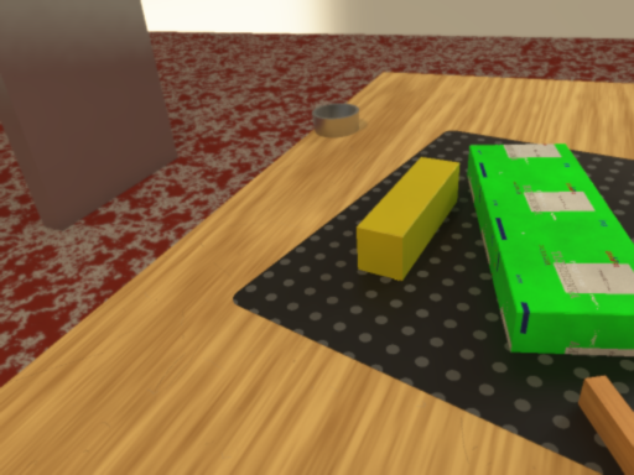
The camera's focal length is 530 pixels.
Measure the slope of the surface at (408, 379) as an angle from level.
roughly 1 deg
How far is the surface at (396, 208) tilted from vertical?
roughly 90 deg
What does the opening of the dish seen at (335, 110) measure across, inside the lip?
roughly 5.0 centimeters
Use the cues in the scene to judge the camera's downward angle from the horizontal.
roughly 32 deg
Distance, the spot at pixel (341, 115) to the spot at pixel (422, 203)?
roughly 30.3 centimeters
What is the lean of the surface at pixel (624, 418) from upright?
roughly 90 deg
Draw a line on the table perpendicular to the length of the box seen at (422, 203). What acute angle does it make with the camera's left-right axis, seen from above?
roughly 33 deg
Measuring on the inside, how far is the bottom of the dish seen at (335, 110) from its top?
roughly 2.1 centimeters
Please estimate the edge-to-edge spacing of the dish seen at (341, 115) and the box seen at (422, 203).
roughly 17.2 centimeters
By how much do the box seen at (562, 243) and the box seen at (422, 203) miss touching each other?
roughly 1.5 centimeters
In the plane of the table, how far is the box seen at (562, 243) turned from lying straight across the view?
roughly 83 deg
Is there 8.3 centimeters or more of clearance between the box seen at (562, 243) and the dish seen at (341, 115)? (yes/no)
yes
